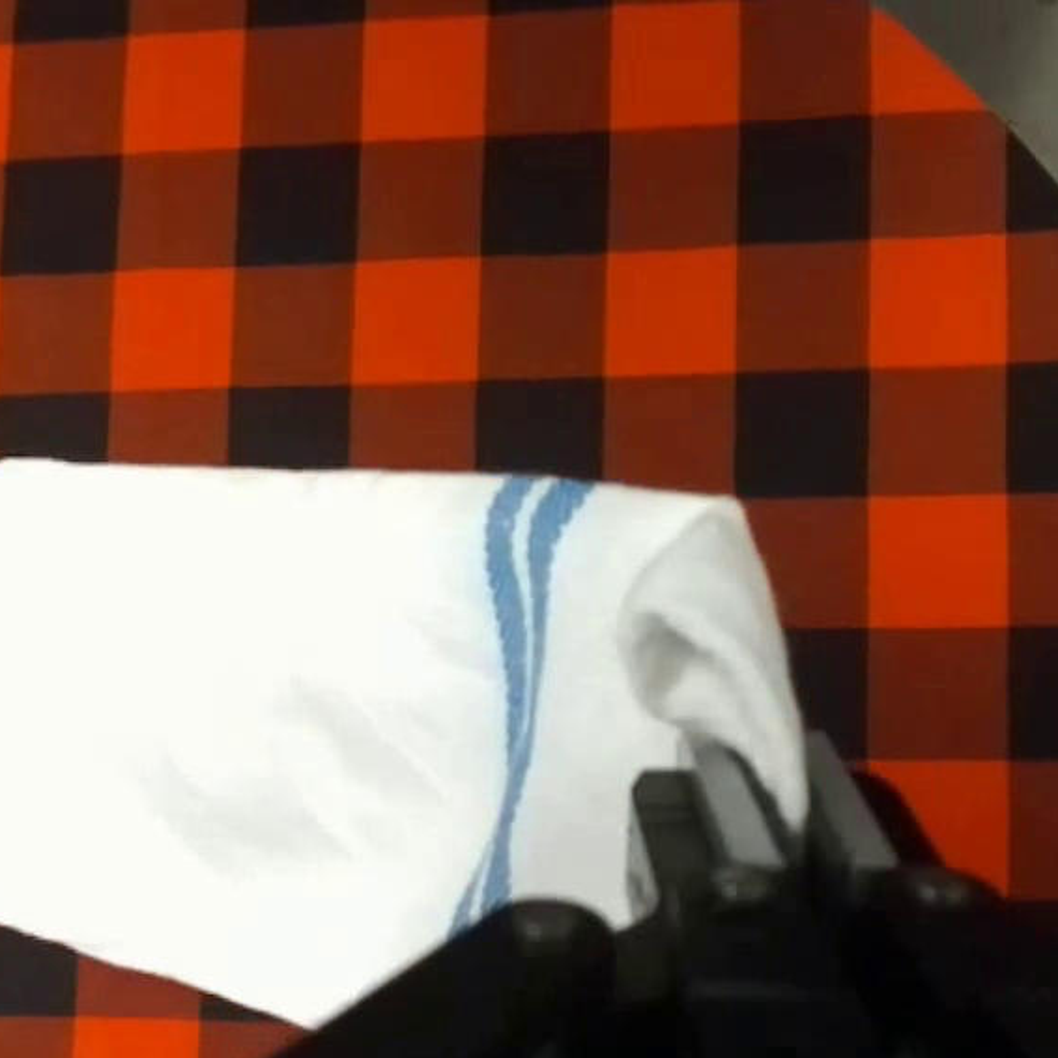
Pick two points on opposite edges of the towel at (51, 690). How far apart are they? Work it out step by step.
Real size ≈ 15.2 cm
Edge pixels: (42, 937), (60, 462)
Size in pixels = √((60 - 42)² + (937 - 462)²) = 475 px
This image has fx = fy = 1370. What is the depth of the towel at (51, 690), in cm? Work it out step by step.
Depth = focal length × real size / size in pixels = 1370 × 15.2 / 475 = 43.8 cm
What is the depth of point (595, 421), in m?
0.427
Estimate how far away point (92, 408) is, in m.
0.447
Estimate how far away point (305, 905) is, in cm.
41.9
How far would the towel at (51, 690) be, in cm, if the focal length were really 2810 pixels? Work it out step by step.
Depth = focal length × real size / size in pixels = 2810 × 15.2 / 475 = 89.9 cm
